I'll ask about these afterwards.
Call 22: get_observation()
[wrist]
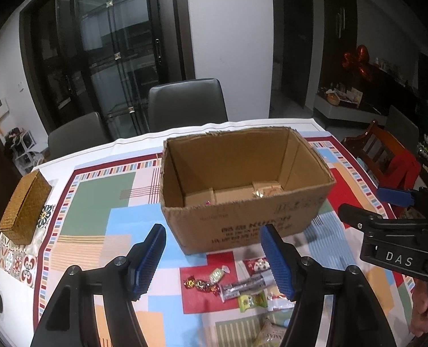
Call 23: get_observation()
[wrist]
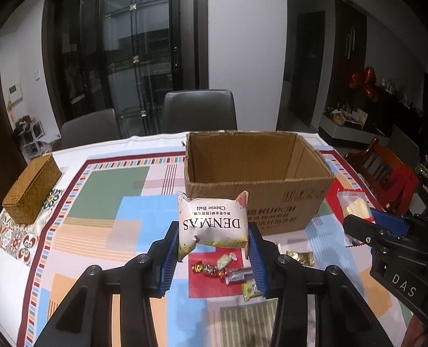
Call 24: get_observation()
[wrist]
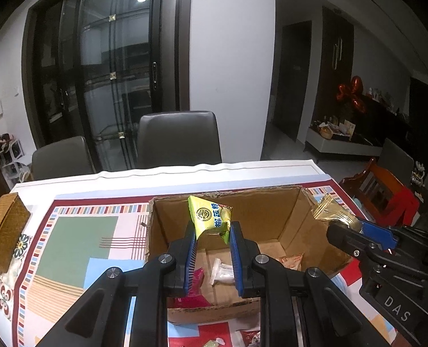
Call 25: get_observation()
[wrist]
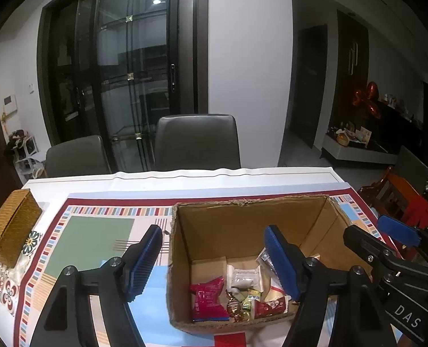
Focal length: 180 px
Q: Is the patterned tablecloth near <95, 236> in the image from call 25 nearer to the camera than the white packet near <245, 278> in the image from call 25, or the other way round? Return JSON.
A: {"result": "white packet"}
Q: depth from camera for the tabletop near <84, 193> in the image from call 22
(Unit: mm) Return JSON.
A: {"result_mm": 412}
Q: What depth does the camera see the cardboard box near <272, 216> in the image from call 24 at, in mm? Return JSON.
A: {"result_mm": 280}
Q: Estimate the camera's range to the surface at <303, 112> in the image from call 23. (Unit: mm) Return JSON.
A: {"result_mm": 2746}
